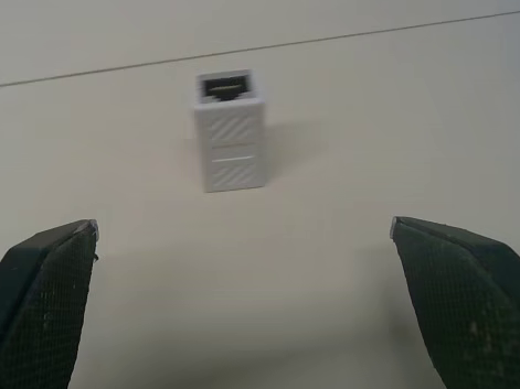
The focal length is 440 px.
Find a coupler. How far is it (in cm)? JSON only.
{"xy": [231, 132], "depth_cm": 12.6}
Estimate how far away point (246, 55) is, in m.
0.191
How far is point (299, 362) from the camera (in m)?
0.099
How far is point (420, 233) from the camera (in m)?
0.088
